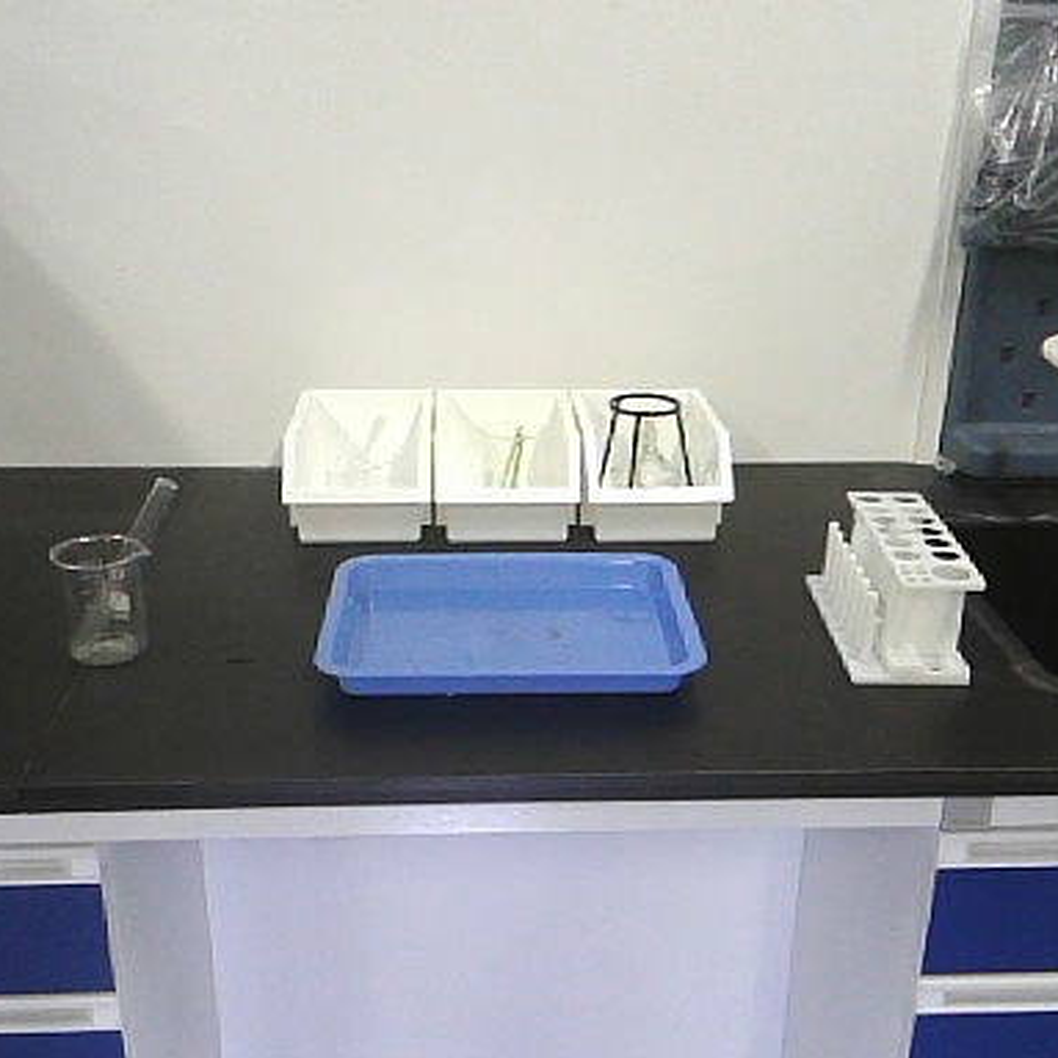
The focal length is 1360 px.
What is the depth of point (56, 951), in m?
1.119
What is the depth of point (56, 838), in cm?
106.9
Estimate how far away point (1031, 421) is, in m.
1.671
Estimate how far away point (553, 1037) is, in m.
1.606
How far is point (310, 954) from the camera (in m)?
1.536
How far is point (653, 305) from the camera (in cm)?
161.2
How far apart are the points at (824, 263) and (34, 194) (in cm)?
92.1
